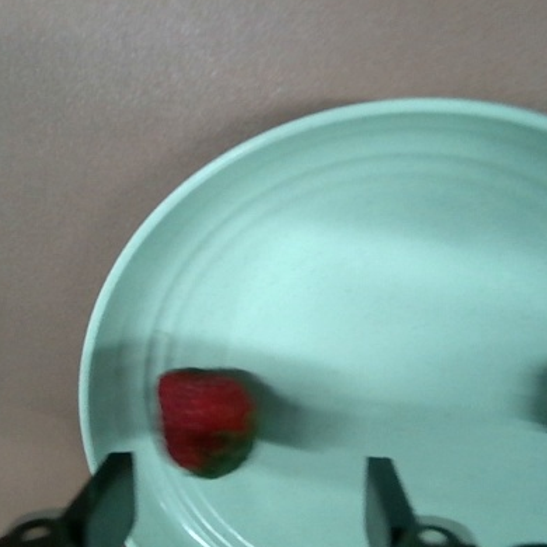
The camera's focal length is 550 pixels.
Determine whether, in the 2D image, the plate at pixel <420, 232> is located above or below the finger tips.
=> Above.
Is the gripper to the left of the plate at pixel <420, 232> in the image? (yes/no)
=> Yes.
